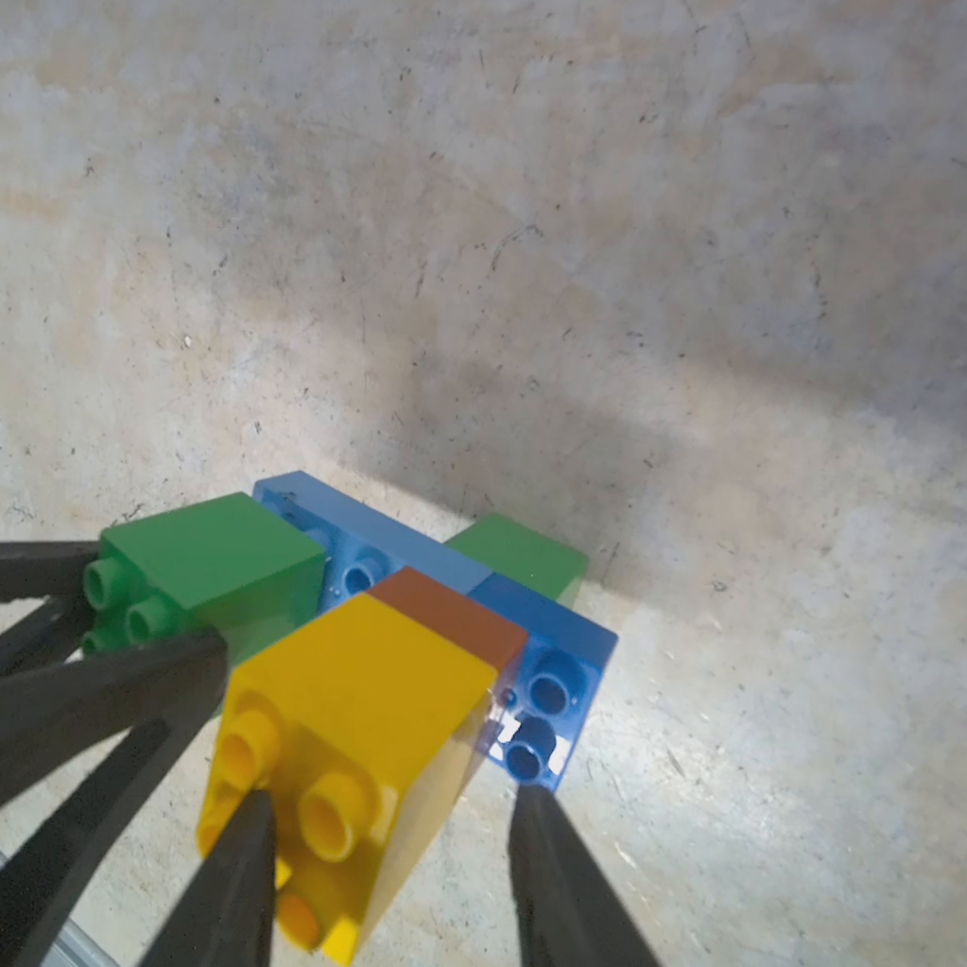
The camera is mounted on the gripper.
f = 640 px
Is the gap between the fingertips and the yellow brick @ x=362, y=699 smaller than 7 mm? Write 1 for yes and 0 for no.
0
